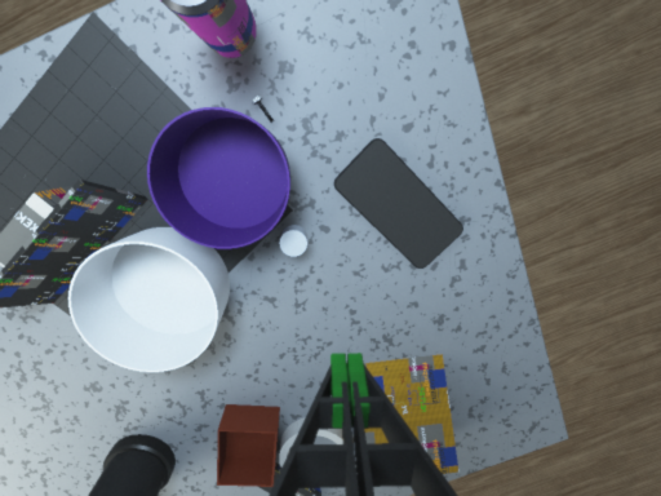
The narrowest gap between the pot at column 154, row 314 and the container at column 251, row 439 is 11.3 cm.
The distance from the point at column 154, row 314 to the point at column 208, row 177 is 18.5 cm.
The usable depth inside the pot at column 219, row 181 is 6.4 cm.
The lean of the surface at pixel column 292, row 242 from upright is 90 deg.
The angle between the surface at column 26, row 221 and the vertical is 90 deg.
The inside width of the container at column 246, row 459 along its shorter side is 6.8 cm.
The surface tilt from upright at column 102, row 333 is 1 deg.
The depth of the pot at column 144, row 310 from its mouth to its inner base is 6.9 cm.
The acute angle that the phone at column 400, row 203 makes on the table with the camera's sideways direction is 44 deg.
